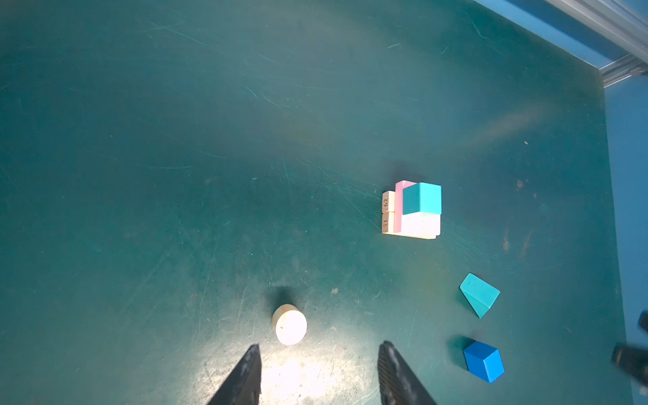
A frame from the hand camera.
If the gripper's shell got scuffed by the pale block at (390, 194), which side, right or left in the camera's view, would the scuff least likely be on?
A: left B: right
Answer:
A
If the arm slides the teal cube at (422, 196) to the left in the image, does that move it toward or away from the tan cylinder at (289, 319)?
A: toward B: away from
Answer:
A
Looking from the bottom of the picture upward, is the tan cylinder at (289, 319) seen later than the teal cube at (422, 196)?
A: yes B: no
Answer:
B
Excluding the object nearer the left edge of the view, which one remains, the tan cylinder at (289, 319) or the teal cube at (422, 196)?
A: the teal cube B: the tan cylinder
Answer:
A
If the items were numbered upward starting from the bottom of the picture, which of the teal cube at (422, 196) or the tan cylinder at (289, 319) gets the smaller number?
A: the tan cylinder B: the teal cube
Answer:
A
